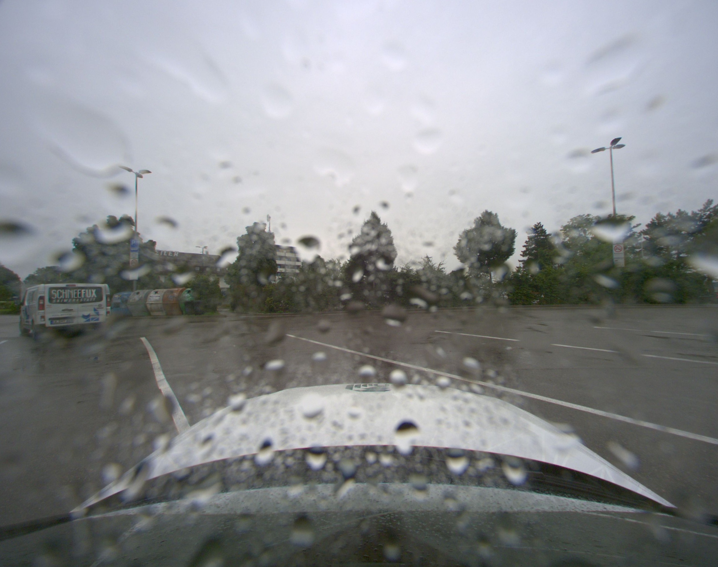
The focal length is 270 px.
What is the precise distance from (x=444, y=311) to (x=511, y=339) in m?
7.34

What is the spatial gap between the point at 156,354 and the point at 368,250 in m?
12.5

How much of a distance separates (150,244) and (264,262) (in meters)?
10.5

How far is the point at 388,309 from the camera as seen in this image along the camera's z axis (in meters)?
17.5

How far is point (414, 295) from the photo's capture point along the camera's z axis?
17415 mm

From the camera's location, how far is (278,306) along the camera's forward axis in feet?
58.5

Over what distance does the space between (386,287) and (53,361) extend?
49.1 feet

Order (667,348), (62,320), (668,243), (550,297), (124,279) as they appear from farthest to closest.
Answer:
(668,243), (124,279), (550,297), (62,320), (667,348)

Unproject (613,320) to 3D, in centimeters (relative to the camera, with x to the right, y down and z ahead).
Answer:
(886, 135, 953)

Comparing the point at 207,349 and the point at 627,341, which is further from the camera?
the point at 207,349

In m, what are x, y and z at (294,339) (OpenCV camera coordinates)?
(-2.09, 1.70, 8.05)

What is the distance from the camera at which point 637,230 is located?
4118cm

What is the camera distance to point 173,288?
19.6 m

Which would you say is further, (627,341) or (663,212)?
(663,212)

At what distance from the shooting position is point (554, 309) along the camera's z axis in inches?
549

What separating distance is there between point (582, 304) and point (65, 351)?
80.6ft

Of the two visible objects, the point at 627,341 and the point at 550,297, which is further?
the point at 550,297

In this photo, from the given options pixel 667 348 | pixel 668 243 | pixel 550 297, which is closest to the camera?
pixel 667 348

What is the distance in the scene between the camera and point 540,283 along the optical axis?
17078 millimetres

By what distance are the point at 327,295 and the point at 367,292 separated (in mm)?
2653

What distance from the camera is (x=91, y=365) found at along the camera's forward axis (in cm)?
984

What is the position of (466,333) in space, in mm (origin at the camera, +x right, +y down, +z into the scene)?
(3108, 1539, 8134)

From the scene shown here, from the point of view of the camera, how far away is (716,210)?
3163 centimetres
